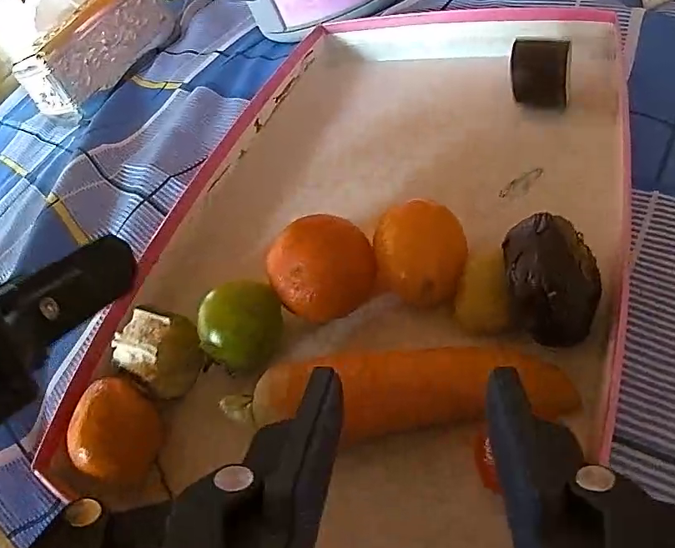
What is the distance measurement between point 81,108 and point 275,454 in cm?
50.3

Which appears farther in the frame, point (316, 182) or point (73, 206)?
point (73, 206)

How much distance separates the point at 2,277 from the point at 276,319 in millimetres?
295

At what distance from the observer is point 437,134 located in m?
0.24

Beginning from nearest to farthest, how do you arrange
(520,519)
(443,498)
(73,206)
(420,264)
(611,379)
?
(520,519), (611,379), (443,498), (420,264), (73,206)

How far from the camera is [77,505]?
73 mm

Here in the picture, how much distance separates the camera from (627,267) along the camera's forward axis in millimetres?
136

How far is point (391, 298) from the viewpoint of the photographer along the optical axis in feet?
0.63

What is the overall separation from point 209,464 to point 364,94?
0.21m

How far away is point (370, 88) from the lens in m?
0.29

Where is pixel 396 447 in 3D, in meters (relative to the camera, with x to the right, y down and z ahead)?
(0.018, 0.056, 0.159)

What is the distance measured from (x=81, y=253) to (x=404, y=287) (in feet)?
0.34

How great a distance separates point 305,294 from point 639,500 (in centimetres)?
13.0

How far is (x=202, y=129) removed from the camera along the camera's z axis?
1.123 feet

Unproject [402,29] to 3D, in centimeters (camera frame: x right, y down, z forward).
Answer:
(3.6, -14.7, 28.4)

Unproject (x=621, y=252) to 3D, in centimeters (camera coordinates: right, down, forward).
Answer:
(8.8, -0.6, 14.4)

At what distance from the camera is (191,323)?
0.661 feet

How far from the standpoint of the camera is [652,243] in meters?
0.17

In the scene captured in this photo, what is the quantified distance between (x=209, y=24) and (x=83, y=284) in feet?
1.51

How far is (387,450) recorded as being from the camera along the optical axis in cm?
15.9

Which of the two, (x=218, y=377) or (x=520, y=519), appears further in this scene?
(x=218, y=377)

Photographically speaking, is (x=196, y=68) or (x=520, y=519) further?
(x=196, y=68)

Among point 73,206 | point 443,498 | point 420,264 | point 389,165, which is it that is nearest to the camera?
point 443,498
